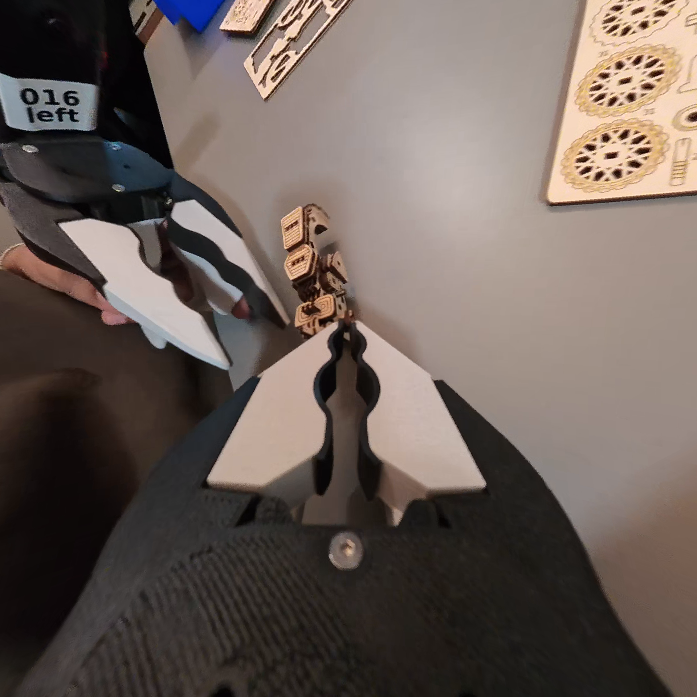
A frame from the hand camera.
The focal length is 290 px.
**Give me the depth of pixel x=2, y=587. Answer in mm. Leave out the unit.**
140

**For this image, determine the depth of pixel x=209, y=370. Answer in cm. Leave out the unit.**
24.5

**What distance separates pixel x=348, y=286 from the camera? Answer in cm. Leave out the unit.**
18.2

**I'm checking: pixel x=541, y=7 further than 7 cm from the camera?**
yes

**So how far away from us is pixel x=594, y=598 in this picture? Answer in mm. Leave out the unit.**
48

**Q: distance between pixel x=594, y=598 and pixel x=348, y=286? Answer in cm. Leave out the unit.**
16.1

